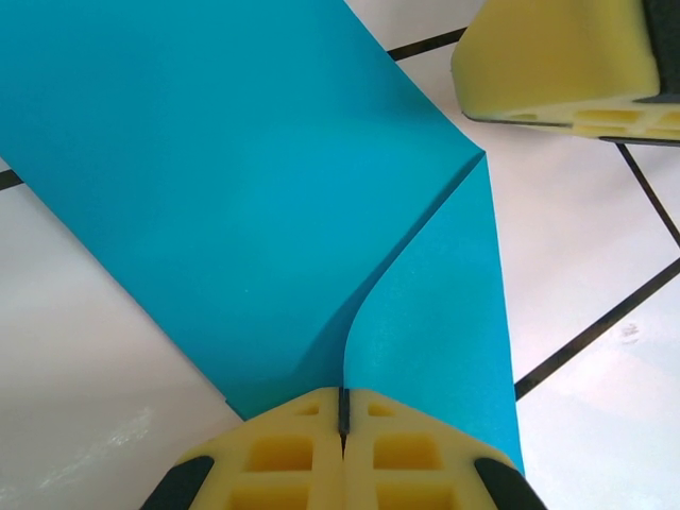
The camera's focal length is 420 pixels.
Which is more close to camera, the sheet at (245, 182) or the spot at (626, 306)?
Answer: The sheet at (245, 182).
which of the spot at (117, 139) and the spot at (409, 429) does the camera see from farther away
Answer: The spot at (117, 139).
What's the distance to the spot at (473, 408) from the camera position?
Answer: 4.0 inches.
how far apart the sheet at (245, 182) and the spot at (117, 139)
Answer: 1.2 inches.
